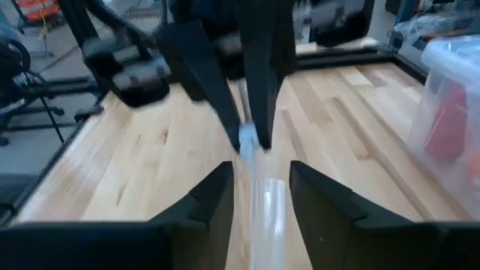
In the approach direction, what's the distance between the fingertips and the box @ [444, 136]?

approximately 18.9 cm

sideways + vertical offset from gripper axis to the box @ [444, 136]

right 24.8 cm, down 5.4 cm

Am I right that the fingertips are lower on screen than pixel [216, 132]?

yes

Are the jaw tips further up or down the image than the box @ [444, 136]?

down

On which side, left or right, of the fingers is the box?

right

